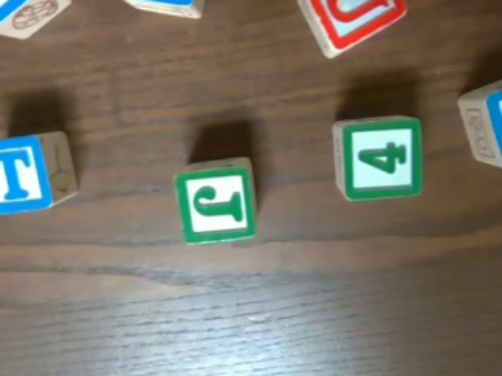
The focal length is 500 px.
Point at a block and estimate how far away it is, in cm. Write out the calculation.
Pixel: (25, 174)
Endpoints: (19, 138), (32, 211)
Size in pixels = √((32 - 19)² + (211 - 138)²) = 74 px
Actual size ≈ 3.0 cm
Distance = focal length × actual size / size in pixels = 500 × 3.0 / 74 = 20.3 cm
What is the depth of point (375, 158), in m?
0.197
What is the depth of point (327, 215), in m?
0.235
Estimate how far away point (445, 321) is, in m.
0.245
